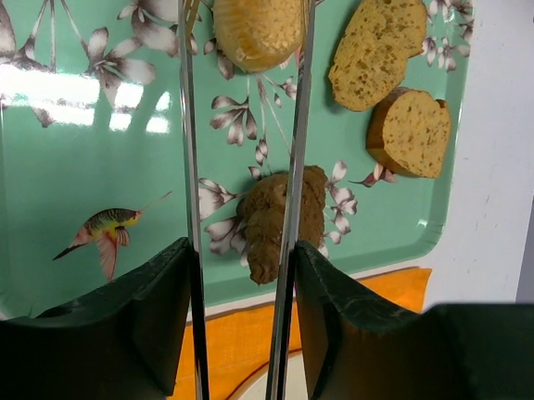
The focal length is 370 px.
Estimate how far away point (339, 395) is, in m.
0.072
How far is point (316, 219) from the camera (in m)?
0.276
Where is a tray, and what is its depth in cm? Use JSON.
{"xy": [50, 167], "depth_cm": 21.3}
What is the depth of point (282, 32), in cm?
23.8
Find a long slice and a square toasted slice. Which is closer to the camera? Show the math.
Long slice: pixel (377, 45), depth: about 30.1 cm
Square toasted slice: pixel (410, 132), depth: about 35.5 cm
Comparison: 30.1 < 35.5
Closer to the camera: long slice
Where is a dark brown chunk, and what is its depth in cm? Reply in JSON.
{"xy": [273, 217], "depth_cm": 24.7}
